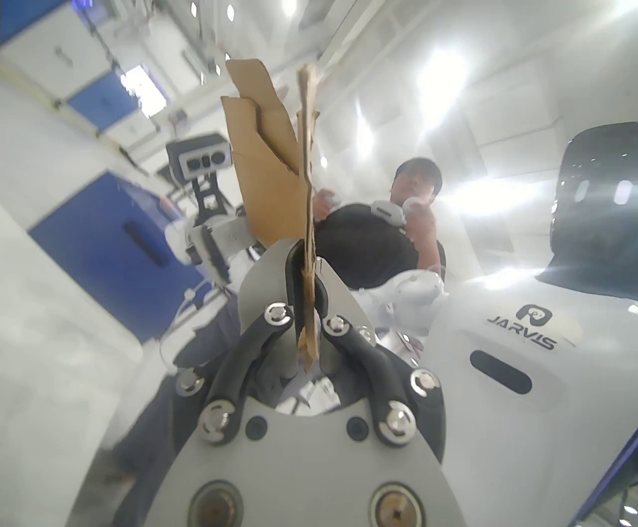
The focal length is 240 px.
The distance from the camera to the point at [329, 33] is 474 centimeters.
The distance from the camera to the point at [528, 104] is 354 centimeters.
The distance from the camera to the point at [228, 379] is 7 centimeters.
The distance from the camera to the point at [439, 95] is 421 centimeters.
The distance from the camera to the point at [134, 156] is 517 centimeters.
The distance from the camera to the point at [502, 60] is 334 centimeters.
